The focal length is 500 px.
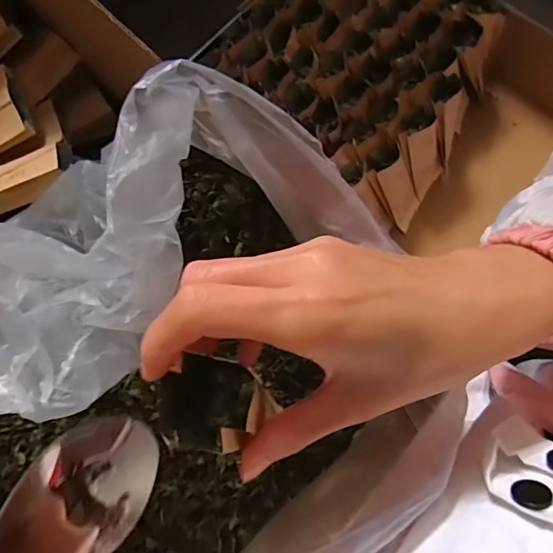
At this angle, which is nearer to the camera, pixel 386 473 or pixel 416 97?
pixel 386 473

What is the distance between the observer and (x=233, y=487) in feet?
1.037

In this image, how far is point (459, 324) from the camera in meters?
0.191

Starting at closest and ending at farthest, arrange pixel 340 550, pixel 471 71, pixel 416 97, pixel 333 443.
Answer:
1. pixel 340 550
2. pixel 333 443
3. pixel 416 97
4. pixel 471 71

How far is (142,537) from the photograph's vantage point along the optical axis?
0.296 meters

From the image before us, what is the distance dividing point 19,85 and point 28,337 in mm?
220

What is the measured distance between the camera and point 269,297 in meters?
0.173

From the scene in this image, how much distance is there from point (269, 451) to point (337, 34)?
47.3 cm

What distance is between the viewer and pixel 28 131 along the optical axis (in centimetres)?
32.1

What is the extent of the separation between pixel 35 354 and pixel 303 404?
10.5cm

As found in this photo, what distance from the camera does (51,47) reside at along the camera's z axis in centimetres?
34.2

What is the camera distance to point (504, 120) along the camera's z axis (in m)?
0.582

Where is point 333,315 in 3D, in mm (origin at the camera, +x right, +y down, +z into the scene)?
(20, 13, 174)

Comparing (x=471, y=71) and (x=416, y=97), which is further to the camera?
(x=471, y=71)

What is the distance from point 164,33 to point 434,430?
3.618 ft

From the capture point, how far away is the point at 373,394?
0.646ft

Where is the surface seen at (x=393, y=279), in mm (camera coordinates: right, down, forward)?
(46, 1, 193)

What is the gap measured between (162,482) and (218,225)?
6.34 inches

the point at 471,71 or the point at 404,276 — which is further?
the point at 471,71

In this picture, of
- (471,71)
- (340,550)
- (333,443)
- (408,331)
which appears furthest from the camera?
(471,71)

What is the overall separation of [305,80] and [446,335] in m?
0.391

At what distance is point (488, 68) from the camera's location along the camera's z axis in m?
0.552

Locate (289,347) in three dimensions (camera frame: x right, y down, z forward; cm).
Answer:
(0.5, 2.4, 17.4)
